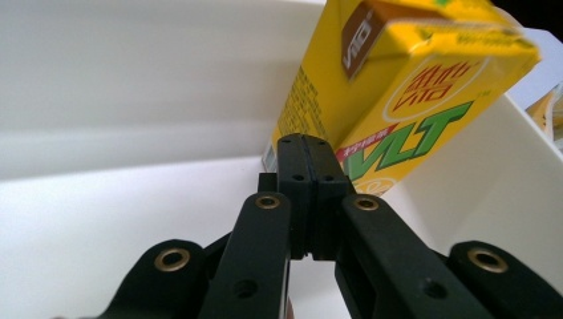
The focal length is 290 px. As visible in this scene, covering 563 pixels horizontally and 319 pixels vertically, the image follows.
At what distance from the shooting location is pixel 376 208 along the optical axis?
7.1 centimetres

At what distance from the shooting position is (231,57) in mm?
139

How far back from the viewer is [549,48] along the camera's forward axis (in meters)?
0.408

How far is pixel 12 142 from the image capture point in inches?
5.23

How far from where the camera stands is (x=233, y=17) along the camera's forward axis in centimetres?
12.4

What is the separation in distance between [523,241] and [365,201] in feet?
0.348

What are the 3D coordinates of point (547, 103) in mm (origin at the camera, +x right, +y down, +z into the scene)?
(150, -32, 161)

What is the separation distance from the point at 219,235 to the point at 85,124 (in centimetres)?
8.8

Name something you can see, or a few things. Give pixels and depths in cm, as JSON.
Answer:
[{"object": "carton", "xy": [404, 100], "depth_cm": 10.0}]

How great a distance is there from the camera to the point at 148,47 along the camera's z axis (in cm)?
12.4

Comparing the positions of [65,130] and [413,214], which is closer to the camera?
[65,130]

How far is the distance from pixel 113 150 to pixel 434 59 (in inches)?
5.78

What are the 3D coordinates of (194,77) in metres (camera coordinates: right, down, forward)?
(-0.043, -0.040, 0.142)

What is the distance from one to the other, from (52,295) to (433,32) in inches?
6.45

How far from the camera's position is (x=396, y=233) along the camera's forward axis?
0.201 feet

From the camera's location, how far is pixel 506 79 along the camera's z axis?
0.109m

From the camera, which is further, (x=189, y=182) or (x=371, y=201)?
(x=189, y=182)
